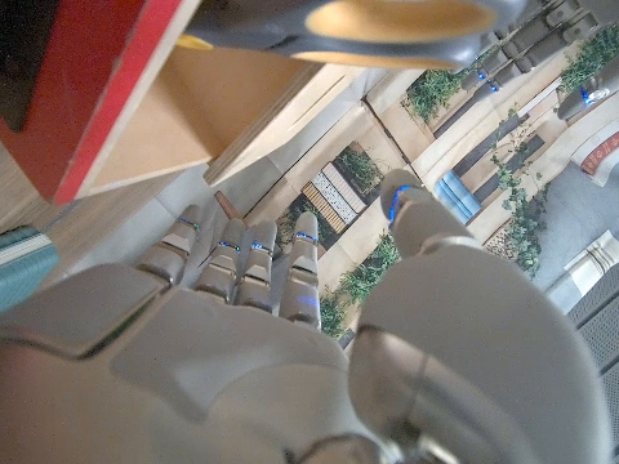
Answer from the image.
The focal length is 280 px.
the depth at point [404, 90]? (Unit: cm)
Answer: 66.5 cm
I'd like the distance from the camera to point [488, 163]. (Unit: cm)
Answer: 72.6 cm
What's the distance to point [535, 173] from the camera position? (Unit: cm)
Answer: 72.7 cm
Q: distance between point [488, 163] and point [414, 119]? (Unit: cm)
Answer: 21.9 cm
Is point [325, 129] less than 40 cm out from the lens? Return a boolean.
Answer: false
What's the distance to point [489, 200] from the camera position? (Unit: cm)
Answer: 72.6 cm
